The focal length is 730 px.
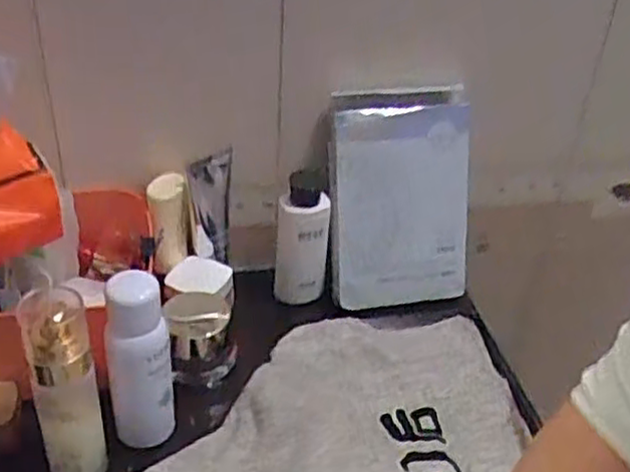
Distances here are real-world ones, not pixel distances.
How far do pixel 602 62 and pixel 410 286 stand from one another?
275 millimetres

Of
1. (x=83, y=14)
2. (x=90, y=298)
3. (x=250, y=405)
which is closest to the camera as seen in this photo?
(x=83, y=14)

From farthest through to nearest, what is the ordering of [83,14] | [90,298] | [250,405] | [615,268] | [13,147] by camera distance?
[615,268] > [90,298] > [250,405] > [13,147] > [83,14]

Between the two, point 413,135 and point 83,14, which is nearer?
point 83,14

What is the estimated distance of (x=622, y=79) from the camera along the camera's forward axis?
2.322ft

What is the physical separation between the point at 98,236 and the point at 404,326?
306 mm

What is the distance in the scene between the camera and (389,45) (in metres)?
0.608

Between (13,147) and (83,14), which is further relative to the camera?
(13,147)

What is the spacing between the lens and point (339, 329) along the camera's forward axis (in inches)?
25.06

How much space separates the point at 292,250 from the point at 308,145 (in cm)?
9.9

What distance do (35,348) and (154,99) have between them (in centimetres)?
21.4

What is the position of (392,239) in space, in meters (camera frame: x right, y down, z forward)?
(0.071, 0.003, 0.668)

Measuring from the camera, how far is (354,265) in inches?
26.29

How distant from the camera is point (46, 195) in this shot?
1.694 ft

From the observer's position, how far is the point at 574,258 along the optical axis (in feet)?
2.717

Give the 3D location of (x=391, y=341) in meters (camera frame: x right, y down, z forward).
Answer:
(0.068, 0.093, 0.645)

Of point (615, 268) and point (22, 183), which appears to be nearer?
point (22, 183)

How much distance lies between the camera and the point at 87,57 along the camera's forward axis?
18.33 inches

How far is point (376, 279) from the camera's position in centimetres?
68.1

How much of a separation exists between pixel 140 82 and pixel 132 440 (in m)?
0.264

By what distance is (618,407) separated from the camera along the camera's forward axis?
0.348m

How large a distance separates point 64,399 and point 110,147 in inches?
8.84

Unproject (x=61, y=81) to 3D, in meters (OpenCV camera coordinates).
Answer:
(-0.177, -0.108, 0.507)
